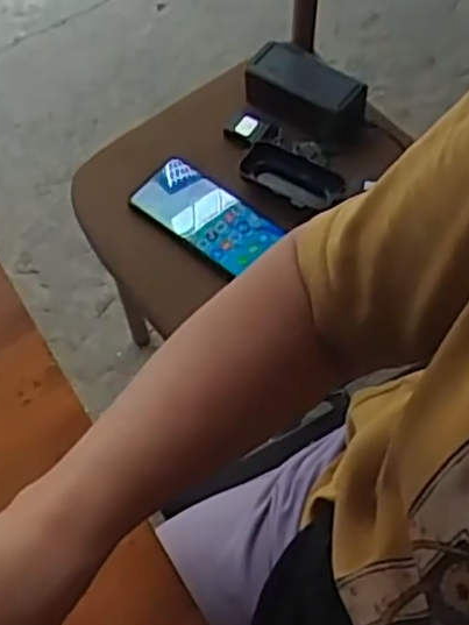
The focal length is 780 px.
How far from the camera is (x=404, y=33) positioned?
4.946 feet

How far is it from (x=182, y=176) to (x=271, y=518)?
1.269 feet

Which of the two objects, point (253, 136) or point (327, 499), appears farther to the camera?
point (253, 136)

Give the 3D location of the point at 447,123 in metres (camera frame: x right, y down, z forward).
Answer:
(0.085, -0.075, 0.322)

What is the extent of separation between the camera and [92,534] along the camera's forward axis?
10.77 inches

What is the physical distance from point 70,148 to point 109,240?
62.0 cm

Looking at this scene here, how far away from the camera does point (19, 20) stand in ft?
4.870

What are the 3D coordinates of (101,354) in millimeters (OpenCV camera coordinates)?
(-205, 65, 1193)

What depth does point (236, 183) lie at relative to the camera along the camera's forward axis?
80.8 cm

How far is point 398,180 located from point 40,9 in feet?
4.360

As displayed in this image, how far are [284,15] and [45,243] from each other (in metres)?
0.618

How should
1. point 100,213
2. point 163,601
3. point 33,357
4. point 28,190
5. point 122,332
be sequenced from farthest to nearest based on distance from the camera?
point 28,190 > point 122,332 > point 100,213 > point 33,357 > point 163,601

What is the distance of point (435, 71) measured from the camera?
1.411 metres

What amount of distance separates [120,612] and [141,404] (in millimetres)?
119

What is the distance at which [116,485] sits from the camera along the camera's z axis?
288 millimetres

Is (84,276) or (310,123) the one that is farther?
(84,276)

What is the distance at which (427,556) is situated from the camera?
30.9 centimetres

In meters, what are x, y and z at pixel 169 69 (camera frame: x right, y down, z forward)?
(-0.120, -0.440, 1.451)

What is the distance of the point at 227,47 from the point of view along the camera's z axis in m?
1.473

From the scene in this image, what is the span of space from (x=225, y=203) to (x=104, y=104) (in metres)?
0.624

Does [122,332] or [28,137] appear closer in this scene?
[122,332]

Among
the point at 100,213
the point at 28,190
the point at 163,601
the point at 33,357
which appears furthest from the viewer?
the point at 28,190

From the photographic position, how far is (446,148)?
313mm
